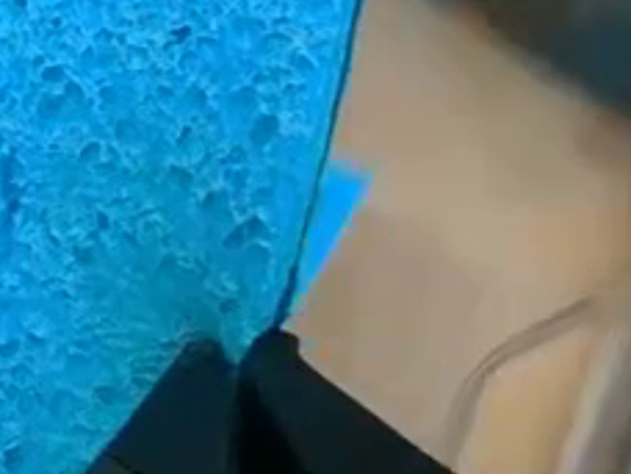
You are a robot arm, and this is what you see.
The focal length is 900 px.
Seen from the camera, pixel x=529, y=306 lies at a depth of 26 centimeters.
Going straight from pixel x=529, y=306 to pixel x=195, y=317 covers 17 centimeters.
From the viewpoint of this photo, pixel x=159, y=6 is 11 centimeters away.
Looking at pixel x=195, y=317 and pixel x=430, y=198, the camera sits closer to pixel x=195, y=317.
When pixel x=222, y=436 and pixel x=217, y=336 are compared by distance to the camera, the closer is pixel x=222, y=436.
